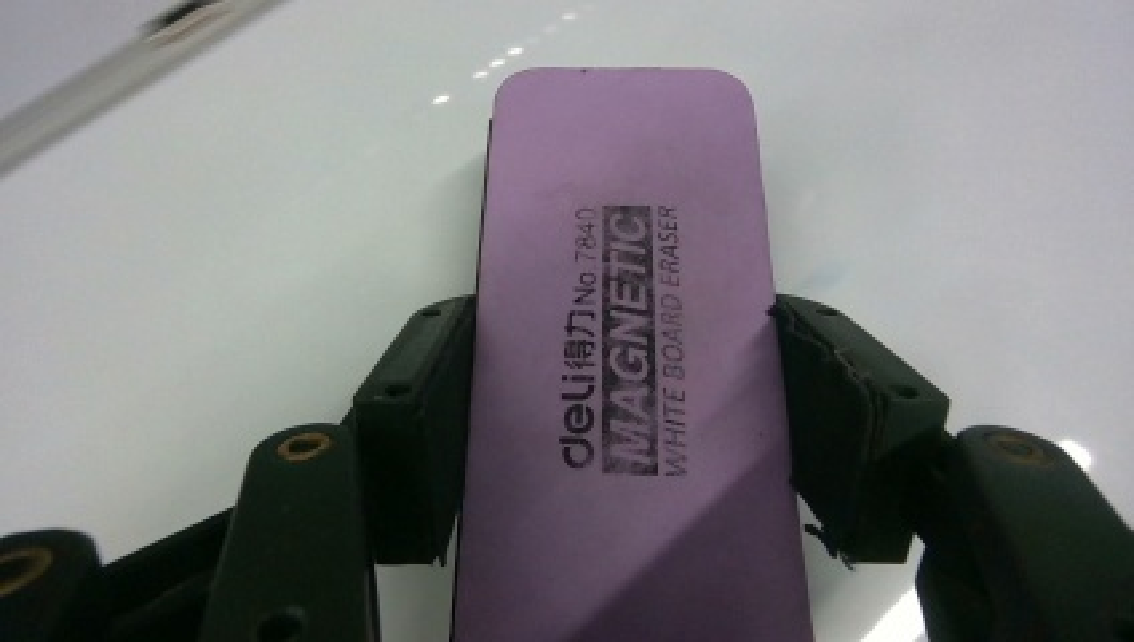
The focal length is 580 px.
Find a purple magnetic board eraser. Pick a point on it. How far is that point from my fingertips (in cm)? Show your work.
Where the fingertips would meet: at (616, 360), depth ~ 11.4 cm
Purple magnetic board eraser: at (632, 544), depth ~ 7.8 cm
Ahead = object depth - fingertip depth = 7.8 - 11.4 = -3.6 cm
Right of the fingertips ~ -0.1 cm
Down from the fingertips ~ 2.3 cm
Total distance = sqrt(ahead**2 + right**2 + down**2) = sqrt((-3.6)**2 + (-0.1)**2 + 2.3**2) = 4.3 cm
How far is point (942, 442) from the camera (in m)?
0.066
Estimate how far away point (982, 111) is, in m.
0.142
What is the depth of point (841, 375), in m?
0.071
